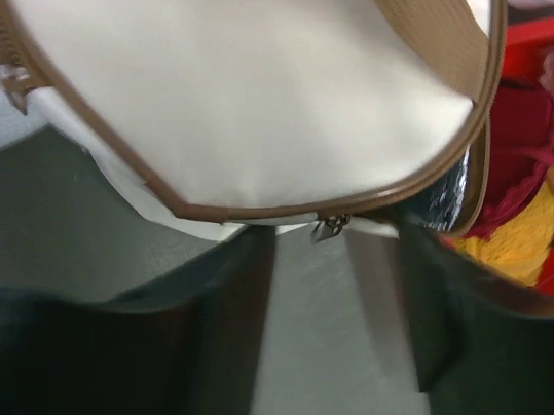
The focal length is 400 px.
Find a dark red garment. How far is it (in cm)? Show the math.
Pixel: (524, 109)
Endpoints: (505, 222), (532, 85)
Size in pixels = √((532 − 505)² + (222 − 85)²) = 140 px
Real size ≈ 10.8 cm
Depth = focal length × real size ÷ size in pixels = 400 × 10.8 ÷ 140 = 30.9 cm
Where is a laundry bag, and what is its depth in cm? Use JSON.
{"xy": [263, 73], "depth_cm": 12.4}
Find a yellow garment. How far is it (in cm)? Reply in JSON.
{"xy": [517, 250], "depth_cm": 35.4}
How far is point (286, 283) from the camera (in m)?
0.317
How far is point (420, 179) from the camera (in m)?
0.140
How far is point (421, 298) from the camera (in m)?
0.100
